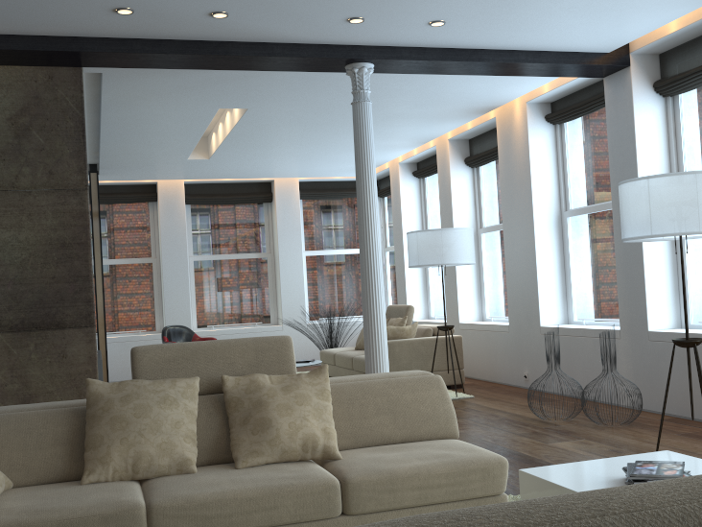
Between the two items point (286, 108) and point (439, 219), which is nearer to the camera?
point (286, 108)

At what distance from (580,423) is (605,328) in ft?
4.30

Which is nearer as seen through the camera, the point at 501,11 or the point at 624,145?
the point at 501,11

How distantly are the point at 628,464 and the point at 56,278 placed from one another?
4130mm

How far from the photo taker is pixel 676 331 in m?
6.77

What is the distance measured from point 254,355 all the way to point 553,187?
18.1ft

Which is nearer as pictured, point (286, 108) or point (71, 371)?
point (71, 371)

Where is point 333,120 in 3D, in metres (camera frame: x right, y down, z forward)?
(-0.19, -1.54, 9.17)

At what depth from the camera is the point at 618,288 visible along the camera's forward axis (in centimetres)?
743

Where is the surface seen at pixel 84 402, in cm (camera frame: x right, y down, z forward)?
(-125, 65, 400)

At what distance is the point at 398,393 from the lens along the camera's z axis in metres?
4.26

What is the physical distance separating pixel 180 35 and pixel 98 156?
17.6 feet

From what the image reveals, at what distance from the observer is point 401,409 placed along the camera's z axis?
421cm

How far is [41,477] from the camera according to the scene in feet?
12.0

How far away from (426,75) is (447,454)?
14.6 ft

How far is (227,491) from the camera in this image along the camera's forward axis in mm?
3406

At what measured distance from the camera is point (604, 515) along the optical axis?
28.9 inches

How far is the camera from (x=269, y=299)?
1379 centimetres

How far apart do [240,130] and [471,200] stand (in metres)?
3.18

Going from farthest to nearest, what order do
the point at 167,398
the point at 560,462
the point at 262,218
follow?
the point at 262,218, the point at 560,462, the point at 167,398

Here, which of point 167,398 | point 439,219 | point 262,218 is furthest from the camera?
point 262,218

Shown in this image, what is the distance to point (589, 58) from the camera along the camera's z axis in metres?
7.01

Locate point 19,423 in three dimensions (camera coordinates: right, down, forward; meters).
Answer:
(-1.47, 0.71, 3.76)
